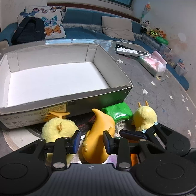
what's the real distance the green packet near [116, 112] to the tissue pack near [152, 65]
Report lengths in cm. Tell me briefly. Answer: Close to 32.7 centimeters.
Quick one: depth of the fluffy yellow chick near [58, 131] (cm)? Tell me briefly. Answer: 14.9 centimeters from the camera.
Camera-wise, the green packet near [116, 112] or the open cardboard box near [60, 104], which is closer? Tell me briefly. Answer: The open cardboard box, it seems.
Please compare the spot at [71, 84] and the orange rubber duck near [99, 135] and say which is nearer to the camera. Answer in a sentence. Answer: That's the orange rubber duck near [99, 135].
